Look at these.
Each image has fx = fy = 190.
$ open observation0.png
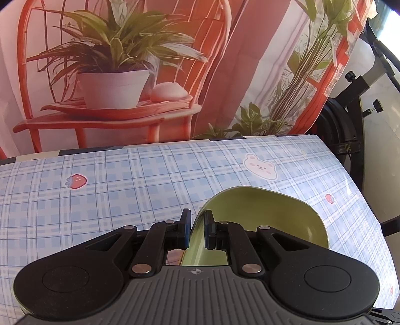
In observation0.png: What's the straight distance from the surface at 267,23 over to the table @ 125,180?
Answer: 0.420 metres
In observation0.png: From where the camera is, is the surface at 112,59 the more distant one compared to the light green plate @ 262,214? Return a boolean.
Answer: True
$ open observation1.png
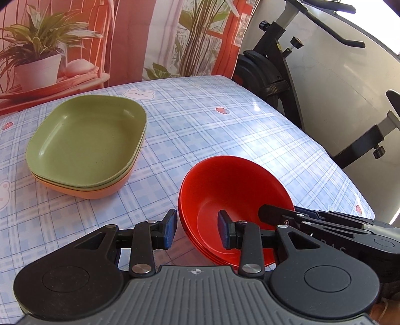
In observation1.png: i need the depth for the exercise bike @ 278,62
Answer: 0.648 metres
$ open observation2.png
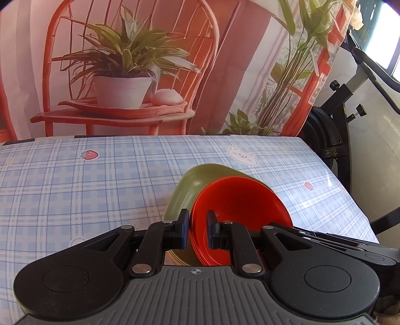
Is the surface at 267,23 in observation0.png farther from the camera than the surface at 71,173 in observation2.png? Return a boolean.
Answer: True
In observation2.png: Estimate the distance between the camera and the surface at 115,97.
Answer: 0.402 metres
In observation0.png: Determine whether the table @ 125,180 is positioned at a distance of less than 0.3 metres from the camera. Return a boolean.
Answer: True
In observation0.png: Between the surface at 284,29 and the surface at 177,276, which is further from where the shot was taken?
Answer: The surface at 284,29
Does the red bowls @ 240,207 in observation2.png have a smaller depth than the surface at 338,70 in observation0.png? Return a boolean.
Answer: True
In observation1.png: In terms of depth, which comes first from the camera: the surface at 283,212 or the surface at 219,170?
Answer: The surface at 283,212
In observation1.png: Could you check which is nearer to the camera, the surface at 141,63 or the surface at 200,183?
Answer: The surface at 200,183
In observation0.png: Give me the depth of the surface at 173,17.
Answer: 0.245 metres
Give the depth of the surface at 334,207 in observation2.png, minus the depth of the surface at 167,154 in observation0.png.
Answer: 0.066 metres
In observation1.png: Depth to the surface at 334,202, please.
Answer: 0.285 metres
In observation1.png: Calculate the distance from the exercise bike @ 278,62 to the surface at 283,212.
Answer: 0.747 metres
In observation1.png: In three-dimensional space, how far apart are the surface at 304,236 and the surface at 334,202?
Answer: 0.302 metres
